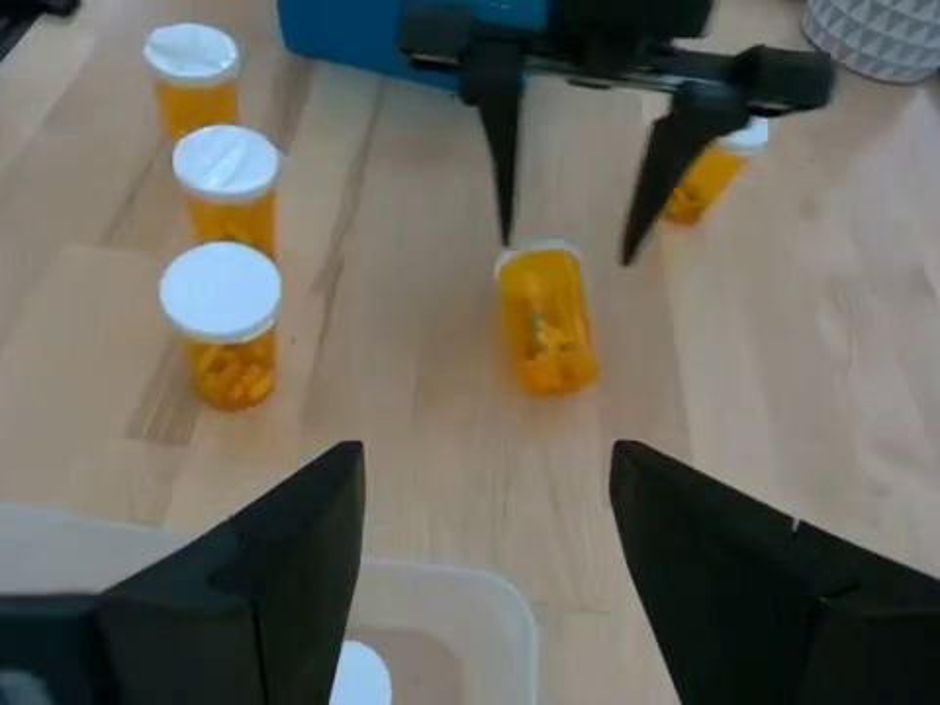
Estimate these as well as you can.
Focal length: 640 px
**Question:** With y pointing up, when moving the mouse from the white cap seen at (220, 290) to the pale round cap seen at (190, 49), is the vertical offset positive or negative?
A. negative
B. positive
**Answer:** B.

**Question:** If a hand at the photo's centre reaches for the white cap seen at (220, 290), does it go left or right?
A. left
B. right
**Answer:** A.

**Question:** To push the white cap seen at (220, 290) away from the gripper, which side of it should your hand go on, left or right, as seen from the camera?
A. left
B. right
**Answer:** B.

**Question:** Which side edge of the image, left or right, would the pale round cap seen at (190, 49) reach first if pushed sideways along the shortest route out?
A. right
B. left
**Answer:** B.

